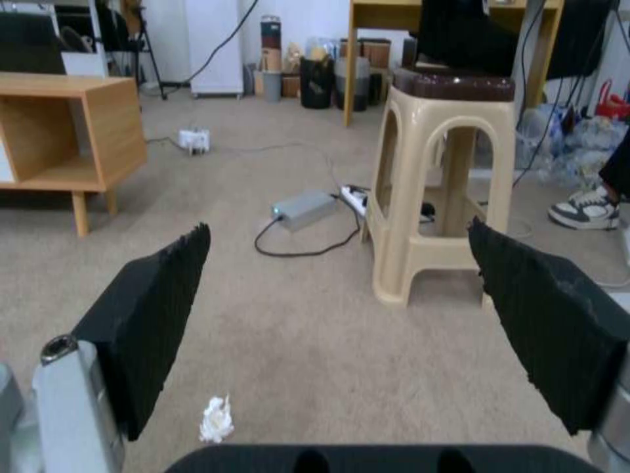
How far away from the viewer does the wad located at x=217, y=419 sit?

Around 0.59 m

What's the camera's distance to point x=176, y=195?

Around 1.45 m

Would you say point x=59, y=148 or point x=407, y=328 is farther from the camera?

Point x=59, y=148

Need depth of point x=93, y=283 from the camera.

Around 0.94 m

